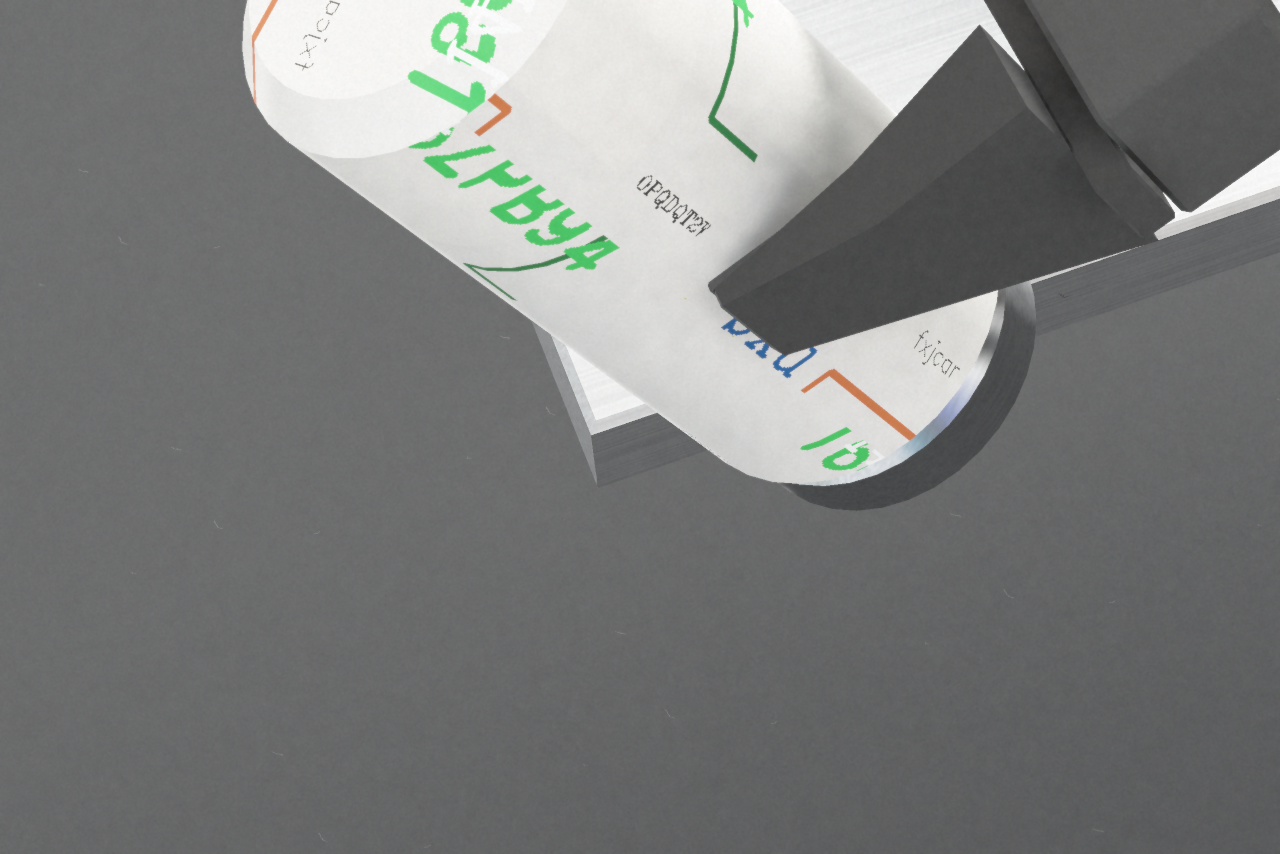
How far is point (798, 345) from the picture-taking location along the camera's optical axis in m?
0.49

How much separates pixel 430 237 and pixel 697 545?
0.97 m

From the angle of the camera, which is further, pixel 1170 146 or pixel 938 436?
pixel 938 436

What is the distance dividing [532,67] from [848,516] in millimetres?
1017

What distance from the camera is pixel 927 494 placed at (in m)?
1.45

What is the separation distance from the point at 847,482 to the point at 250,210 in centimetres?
102.2

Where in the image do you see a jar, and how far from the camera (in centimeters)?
(643, 209), 47.0 centimeters

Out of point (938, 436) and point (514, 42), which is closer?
point (514, 42)

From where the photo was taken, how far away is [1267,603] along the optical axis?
142.3 cm

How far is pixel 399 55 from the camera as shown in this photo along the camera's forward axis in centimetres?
44.7

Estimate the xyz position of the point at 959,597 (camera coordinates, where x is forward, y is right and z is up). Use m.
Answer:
(1.431, 0.139, -0.074)

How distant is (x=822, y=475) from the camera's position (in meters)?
0.54

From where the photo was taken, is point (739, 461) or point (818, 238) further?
point (739, 461)

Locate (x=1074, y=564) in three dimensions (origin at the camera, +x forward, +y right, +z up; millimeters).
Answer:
(1435, 190, -60)

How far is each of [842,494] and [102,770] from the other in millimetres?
914

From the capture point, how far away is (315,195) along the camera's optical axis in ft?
5.05

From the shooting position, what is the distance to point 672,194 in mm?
470

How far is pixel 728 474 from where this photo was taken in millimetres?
1463
